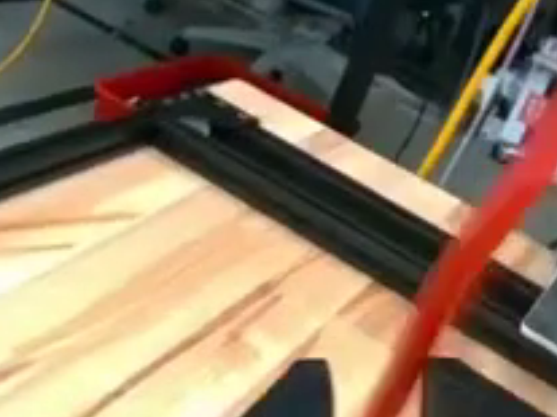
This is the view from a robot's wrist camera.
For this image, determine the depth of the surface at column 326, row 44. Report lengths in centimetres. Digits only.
299.6

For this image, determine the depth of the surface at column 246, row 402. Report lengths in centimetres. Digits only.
42.0

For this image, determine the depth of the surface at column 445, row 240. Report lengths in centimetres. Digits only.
60.1

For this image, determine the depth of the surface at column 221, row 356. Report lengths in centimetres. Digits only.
44.5

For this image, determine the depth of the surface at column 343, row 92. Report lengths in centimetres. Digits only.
229.9

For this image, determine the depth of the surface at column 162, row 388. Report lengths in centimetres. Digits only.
41.0

